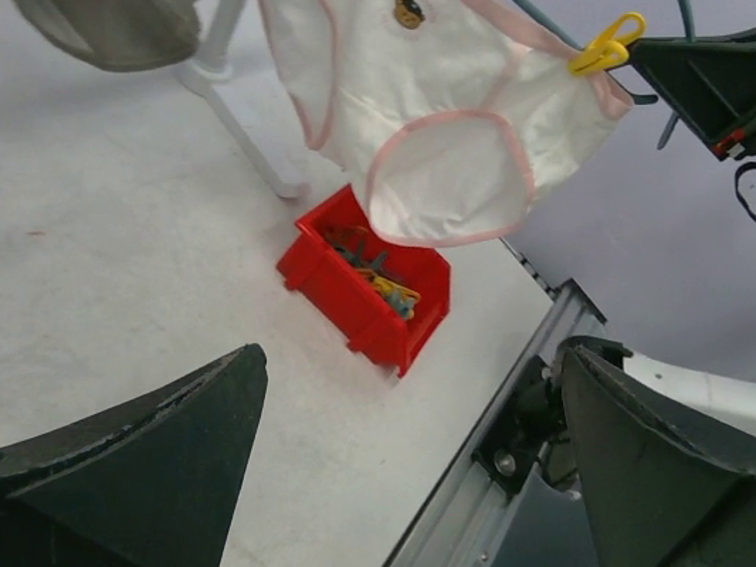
Could the gripper sweep through the whole left half of the photo and hit the yellow clip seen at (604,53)?
1) yes
2) no
2

If this photo were rotated a quarter turn clockwise, which part would the yellow clip end up in, bottom or top?
1) bottom
2) top
1

